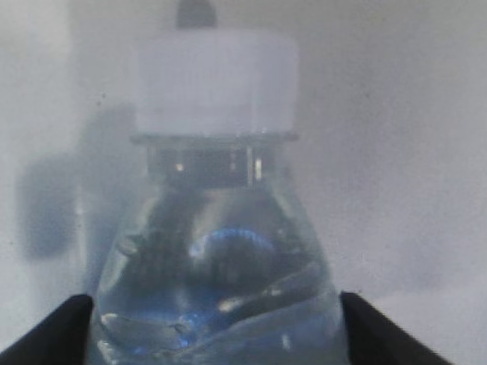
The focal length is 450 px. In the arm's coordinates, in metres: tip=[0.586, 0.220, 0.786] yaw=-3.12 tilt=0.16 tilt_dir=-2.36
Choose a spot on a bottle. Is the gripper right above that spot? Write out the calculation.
Bottle: at (222, 254)
Where the gripper would land: (208, 304)
Offset right in the image ≈ 0.002 m
Offset up in the image ≈ 0.019 m
Image right, in the arm's axes = (cos(yaw), sin(yaw)) = (cos(-3.12), sin(-3.12)) = (-1.000, -0.022)
Image up, in the arm's axes = (-sin(yaw), cos(yaw)) = (0.022, -1.000)
Move = offset right × image right + offset up × image up = 0.002 × (-1.000, -0.022) + 0.019 × (0.022, -1.000) = (-0.002, -0.019) m
New position = tip + move = (0.586, 0.220) + (-0.002, -0.019) = (0.584, 0.201) m
Distance to move = √((-0.002)² + (-0.019)²) = 0.019 m
Lined up (within 0.02 m)? 0.019 < 0.02, so yes
